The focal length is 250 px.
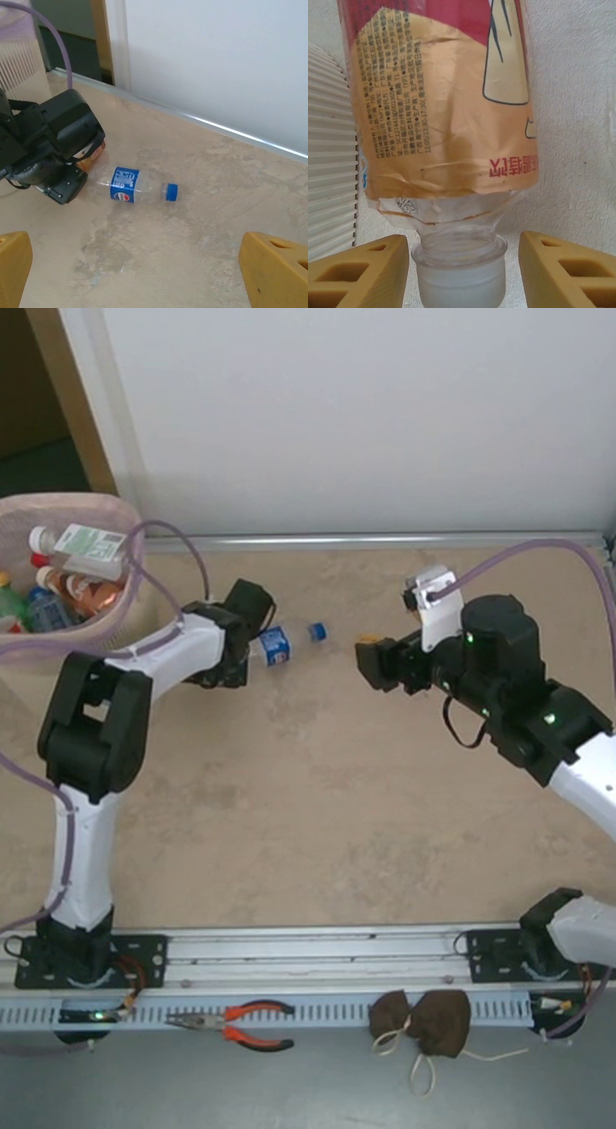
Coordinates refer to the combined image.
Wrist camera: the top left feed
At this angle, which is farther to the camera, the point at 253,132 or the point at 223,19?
the point at 253,132

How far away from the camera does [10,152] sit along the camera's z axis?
24.2 centimetres

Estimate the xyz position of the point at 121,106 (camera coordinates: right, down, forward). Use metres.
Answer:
(-0.086, -0.124, 0.663)

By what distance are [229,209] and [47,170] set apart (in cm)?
31.5

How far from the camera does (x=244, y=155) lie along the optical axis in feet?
1.788

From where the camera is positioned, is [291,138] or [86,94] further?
[86,94]

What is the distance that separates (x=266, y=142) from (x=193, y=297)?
1.197 ft

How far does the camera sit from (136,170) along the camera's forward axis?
0.447 metres

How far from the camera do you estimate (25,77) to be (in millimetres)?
382

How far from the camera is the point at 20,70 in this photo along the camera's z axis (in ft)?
1.203

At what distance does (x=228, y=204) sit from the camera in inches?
18.21

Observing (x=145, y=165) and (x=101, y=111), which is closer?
(x=145, y=165)

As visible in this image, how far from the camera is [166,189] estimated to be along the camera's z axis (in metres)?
0.444

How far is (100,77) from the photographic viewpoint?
832 millimetres

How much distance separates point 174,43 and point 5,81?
410 millimetres

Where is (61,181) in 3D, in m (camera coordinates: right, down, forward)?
(-0.139, 0.041, 0.370)

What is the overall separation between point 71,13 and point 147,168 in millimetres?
2713
